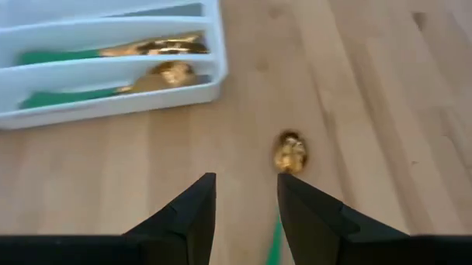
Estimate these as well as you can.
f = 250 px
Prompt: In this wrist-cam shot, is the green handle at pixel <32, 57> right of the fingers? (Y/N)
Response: N

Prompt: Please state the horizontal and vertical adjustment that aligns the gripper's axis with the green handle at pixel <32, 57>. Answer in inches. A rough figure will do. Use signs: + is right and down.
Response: -10, -2

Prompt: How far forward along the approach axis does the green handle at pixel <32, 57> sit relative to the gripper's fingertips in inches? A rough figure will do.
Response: 9

